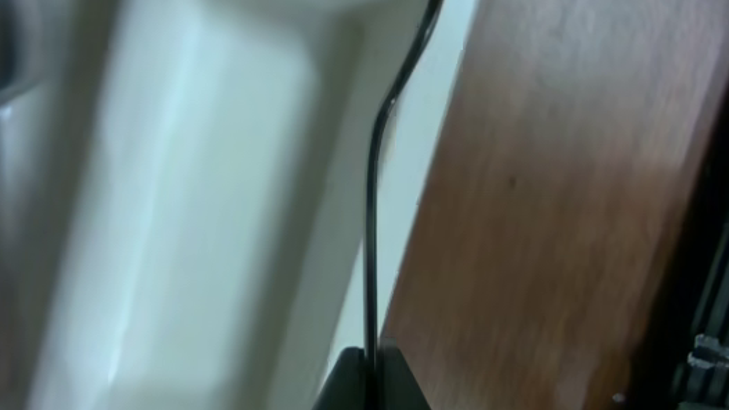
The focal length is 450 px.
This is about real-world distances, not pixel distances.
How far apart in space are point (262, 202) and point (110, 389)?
0.111m

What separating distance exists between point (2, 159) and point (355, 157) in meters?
0.145

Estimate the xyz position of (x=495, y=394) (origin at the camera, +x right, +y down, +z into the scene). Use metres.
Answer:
(0.078, 0.113, 0.264)

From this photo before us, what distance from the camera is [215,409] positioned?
22.1cm

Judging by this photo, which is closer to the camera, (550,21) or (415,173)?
(415,173)

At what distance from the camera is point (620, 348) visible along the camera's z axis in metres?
0.283

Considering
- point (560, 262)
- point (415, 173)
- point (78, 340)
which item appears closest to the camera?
point (415, 173)

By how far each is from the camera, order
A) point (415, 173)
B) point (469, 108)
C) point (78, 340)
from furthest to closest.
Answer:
point (469, 108)
point (78, 340)
point (415, 173)

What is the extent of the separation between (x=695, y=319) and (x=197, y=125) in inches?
12.16

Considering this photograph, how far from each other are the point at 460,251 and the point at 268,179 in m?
0.110

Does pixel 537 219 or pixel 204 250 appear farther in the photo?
pixel 537 219

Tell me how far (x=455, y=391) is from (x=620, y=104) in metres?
0.193

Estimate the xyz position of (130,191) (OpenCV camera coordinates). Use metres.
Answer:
(-0.102, -0.006, 0.199)

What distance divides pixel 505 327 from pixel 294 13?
20.3 cm

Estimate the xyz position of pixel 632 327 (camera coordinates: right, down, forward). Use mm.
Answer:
(174, 79, 283)

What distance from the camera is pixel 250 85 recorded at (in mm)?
206

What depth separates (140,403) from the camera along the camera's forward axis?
0.697ft

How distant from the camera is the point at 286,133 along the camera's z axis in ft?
0.696

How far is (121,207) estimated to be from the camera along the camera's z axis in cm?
19.9

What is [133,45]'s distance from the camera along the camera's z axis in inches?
7.47

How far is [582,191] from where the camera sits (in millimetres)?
260

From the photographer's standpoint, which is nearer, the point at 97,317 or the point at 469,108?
the point at 97,317

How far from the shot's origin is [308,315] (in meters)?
0.210
